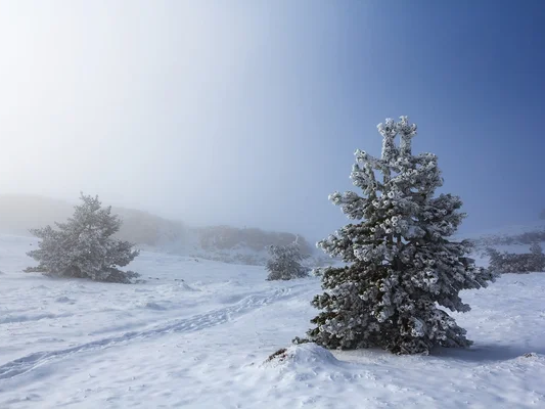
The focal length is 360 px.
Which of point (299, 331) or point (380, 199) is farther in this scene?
point (299, 331)

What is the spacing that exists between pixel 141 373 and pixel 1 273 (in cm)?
1776

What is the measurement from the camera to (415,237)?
885cm

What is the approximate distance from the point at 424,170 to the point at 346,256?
287 centimetres

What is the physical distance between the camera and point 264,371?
22.1 ft

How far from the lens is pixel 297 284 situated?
25937 millimetres

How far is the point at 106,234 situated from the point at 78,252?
191 cm

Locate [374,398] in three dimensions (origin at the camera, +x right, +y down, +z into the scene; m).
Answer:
(1.56, 2.96, 5.45)

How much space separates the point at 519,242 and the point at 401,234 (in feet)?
231

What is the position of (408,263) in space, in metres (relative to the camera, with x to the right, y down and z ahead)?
(3.38, 1.46, 8.88)

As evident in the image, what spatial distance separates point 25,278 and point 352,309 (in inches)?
735

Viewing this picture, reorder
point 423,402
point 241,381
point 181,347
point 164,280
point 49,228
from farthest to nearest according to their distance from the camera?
point 164,280
point 49,228
point 181,347
point 241,381
point 423,402

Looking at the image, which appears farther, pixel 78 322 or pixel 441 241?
pixel 78 322

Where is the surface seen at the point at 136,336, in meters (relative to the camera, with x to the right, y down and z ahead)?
(-4.18, 4.08, 10.86)

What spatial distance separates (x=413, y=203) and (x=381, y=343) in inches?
144

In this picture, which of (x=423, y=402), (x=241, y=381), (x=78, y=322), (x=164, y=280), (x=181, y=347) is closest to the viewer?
(x=423, y=402)

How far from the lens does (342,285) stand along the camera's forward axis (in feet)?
28.4

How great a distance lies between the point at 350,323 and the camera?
28.6 feet

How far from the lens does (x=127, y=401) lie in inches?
229

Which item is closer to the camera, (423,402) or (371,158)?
(423,402)

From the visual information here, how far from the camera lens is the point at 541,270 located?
34473 mm

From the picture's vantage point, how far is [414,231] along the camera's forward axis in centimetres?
849

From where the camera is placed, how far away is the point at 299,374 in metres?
6.33
